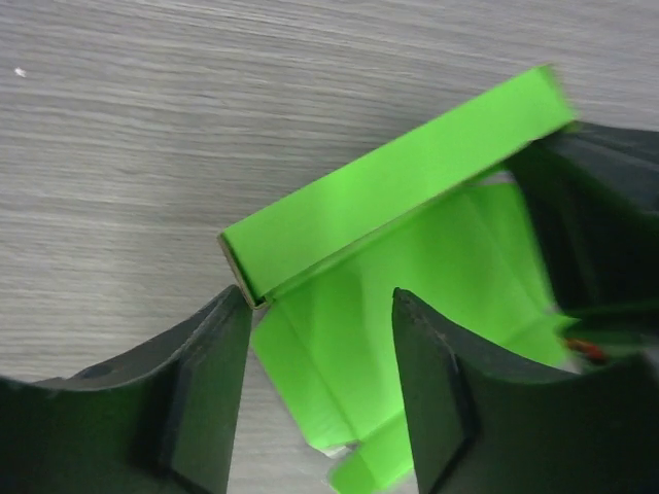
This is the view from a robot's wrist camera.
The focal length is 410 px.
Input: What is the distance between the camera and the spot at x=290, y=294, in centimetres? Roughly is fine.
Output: The spot at x=290, y=294 sits about 19 cm away.
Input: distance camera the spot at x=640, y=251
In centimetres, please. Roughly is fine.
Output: The camera is 12 cm from the spot at x=640, y=251.
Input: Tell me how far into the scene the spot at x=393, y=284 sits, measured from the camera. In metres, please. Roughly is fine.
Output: I'd estimate 0.20 m.
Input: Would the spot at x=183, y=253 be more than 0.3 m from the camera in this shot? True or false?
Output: false
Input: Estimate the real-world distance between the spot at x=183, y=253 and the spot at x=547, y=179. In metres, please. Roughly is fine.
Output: Roughly 0.15 m.
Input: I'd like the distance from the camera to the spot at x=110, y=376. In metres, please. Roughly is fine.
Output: Roughly 0.07 m.
